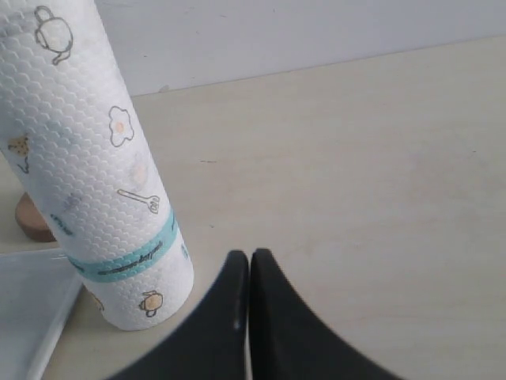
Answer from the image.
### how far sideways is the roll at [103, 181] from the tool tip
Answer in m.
Estimate: 0.088 m left.

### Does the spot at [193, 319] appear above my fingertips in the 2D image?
No.

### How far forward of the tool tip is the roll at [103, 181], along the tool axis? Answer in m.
About 0.121 m, forward only.

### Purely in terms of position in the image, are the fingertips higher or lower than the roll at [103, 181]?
In the image, the fingertips appear lower than the roll at [103, 181].

